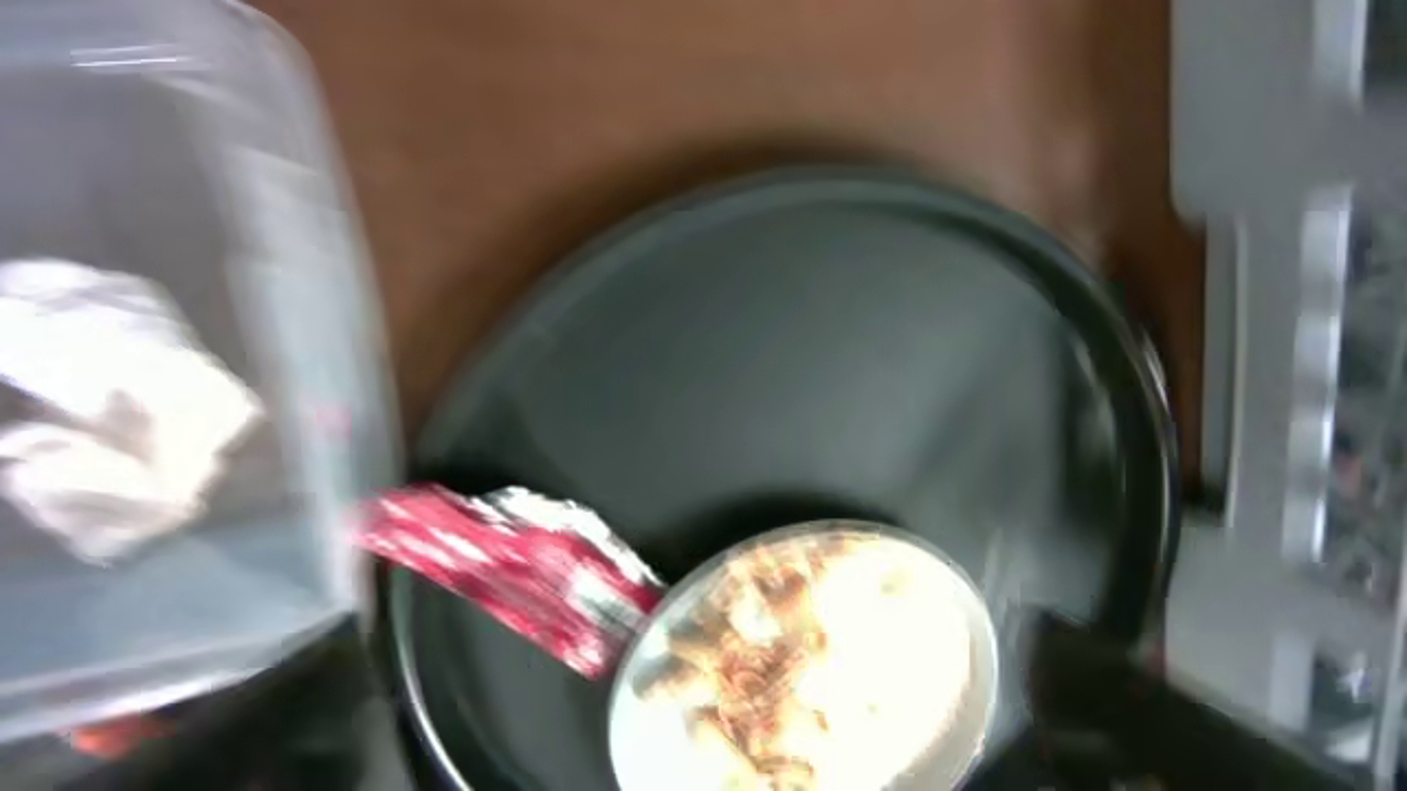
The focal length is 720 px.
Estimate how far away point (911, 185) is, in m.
0.277
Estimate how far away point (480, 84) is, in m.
0.258
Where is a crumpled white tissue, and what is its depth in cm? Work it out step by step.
Pixel: (111, 429)
Endpoints: (131, 277), (131, 550)
Span in the image = 550 - 277 = 273 px
Actual span ≈ 10.4 cm
Distance = focal length · actual span / span in the image = 720 · 10.4 / 273 = 27.4 cm
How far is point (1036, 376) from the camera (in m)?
0.330
